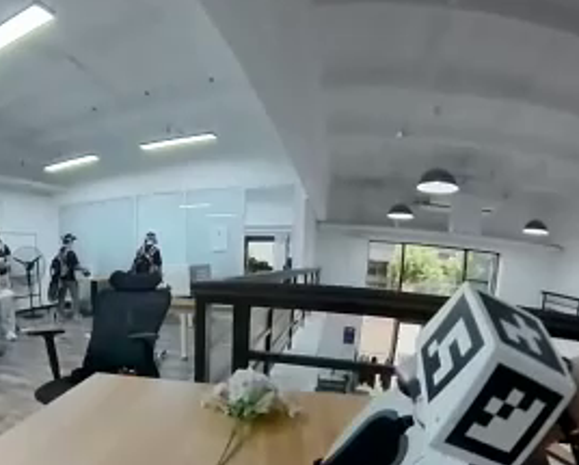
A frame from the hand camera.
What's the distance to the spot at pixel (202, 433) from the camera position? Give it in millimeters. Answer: about 522 millimeters
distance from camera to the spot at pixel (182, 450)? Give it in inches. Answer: about 17.7 inches
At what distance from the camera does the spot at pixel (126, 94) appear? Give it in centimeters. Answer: about 475.9 centimeters
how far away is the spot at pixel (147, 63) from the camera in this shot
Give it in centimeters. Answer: about 420.9 centimeters
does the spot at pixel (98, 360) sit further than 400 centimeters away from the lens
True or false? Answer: false
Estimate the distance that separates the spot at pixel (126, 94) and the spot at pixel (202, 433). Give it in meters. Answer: about 5.431 meters
